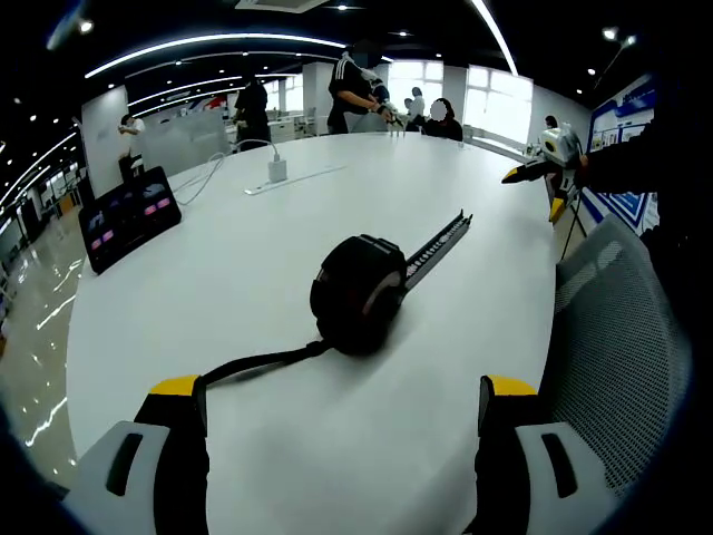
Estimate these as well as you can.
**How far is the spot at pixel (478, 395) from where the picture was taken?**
16.3 centimeters

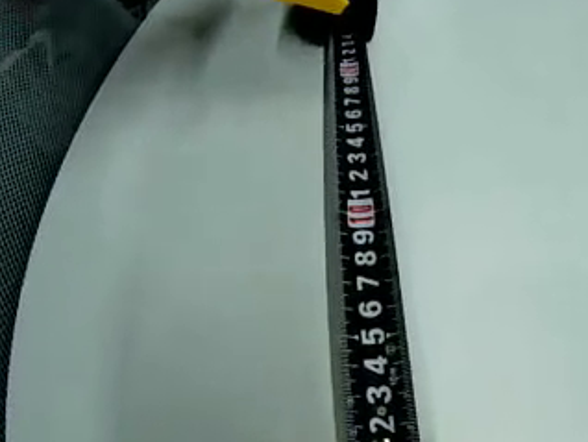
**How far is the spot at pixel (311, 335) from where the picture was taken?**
14.3 centimeters

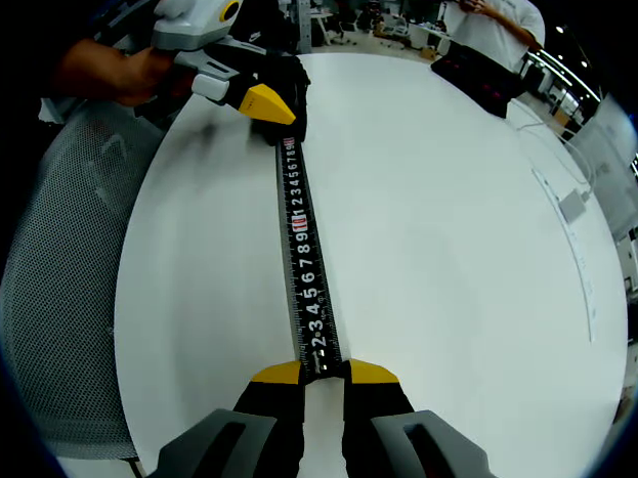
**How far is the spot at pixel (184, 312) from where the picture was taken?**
13.6 centimeters

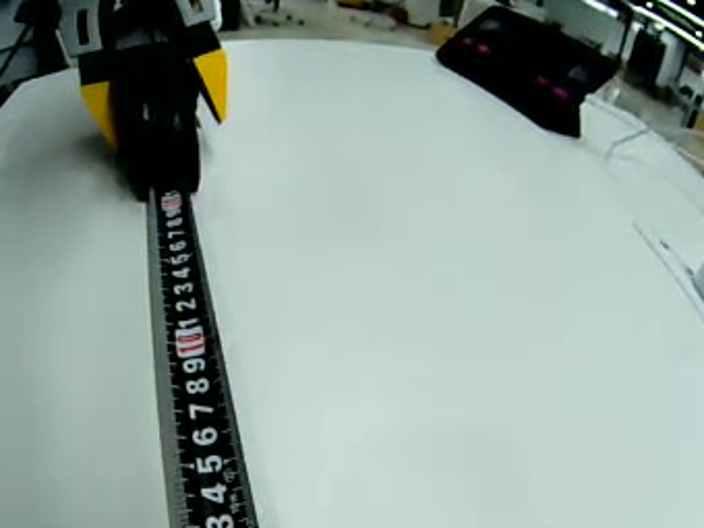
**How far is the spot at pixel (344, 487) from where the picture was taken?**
13.4 centimeters

